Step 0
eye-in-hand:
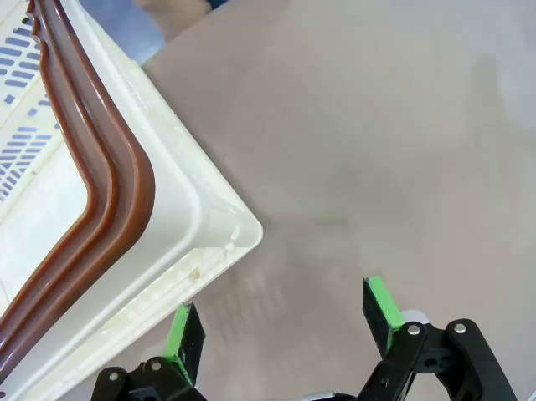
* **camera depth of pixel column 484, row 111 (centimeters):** 27.4
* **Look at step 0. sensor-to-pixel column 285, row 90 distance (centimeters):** 29.7
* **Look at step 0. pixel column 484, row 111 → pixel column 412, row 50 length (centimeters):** 11.1
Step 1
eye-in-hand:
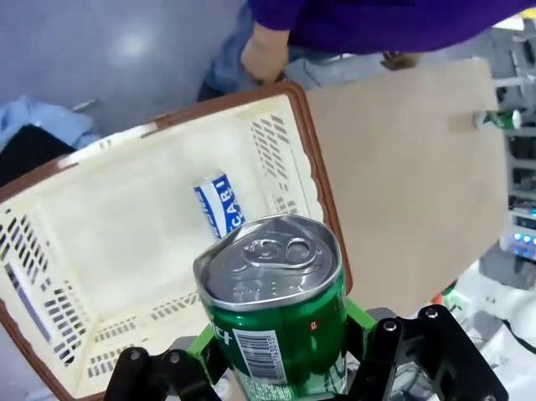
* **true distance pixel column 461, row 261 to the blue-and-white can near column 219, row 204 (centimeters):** 75.6
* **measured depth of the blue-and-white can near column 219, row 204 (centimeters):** 43.2
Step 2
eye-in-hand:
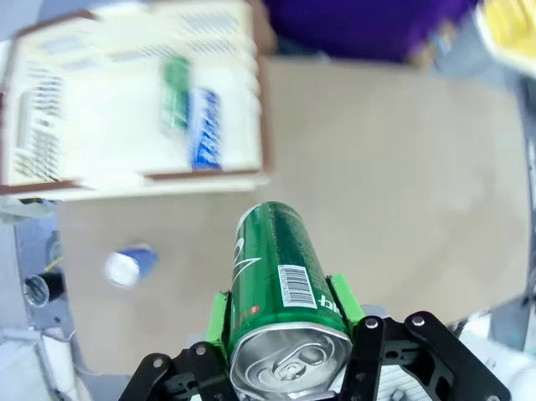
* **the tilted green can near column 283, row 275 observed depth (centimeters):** 12.2
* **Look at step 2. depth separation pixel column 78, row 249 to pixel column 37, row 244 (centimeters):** 71.9
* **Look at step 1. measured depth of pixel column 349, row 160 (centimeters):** 57.7
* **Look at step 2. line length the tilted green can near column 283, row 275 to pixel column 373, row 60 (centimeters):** 65.8
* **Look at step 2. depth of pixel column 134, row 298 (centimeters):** 51.3
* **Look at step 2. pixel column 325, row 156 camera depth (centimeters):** 57.7
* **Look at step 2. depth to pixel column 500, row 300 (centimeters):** 69.8
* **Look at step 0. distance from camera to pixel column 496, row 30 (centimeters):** 28.7
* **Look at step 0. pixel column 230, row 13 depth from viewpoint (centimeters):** 31.8
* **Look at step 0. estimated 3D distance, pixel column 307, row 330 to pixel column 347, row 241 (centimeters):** 9.0
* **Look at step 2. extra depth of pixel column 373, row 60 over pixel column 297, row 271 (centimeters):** 47.9
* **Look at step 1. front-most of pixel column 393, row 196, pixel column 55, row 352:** pixel column 55, row 352
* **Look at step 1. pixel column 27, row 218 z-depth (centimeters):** 31.7
